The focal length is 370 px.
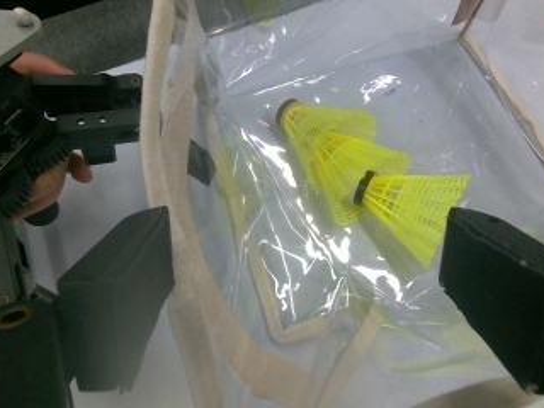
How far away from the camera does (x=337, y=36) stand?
337 mm

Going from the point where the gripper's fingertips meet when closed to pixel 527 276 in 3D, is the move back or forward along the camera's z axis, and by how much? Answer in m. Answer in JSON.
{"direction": "back", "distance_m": 0.042}

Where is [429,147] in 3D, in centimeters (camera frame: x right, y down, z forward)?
(12.5, -4.5, 29.3)

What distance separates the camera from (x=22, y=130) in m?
0.174

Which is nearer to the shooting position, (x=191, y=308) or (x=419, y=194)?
(x=191, y=308)

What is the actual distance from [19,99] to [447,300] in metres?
0.277

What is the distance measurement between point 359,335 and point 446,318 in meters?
0.060

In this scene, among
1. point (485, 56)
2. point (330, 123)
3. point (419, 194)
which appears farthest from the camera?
point (485, 56)

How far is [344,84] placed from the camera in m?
0.319

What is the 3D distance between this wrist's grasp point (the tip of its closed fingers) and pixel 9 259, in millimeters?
129

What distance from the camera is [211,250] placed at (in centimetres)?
27.2

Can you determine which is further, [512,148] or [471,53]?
[471,53]

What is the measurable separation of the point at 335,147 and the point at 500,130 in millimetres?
147

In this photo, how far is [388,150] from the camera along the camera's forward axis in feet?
0.809

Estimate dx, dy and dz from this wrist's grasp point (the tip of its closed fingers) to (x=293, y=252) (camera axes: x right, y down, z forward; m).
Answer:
(0.006, 0.029, 0.155)

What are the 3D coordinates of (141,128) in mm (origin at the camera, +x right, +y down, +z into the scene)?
(-40, -23, 113)

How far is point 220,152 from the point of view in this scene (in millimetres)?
293

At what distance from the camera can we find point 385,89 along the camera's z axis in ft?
1.032

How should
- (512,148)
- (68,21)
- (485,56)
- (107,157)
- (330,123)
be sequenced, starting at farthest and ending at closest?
1. (68,21)
2. (485,56)
3. (512,148)
4. (330,123)
5. (107,157)

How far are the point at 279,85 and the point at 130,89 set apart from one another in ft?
0.503

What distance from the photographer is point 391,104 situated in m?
0.309

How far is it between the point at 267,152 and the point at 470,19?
202 millimetres

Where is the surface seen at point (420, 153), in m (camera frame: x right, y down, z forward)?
(0.118, -0.040, 0.291)

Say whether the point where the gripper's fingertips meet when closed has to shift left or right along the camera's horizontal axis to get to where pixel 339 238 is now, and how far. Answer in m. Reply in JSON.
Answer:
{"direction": "right", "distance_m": 0.040}

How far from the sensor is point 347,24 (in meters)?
0.341

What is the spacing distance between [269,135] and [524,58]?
0.758 ft
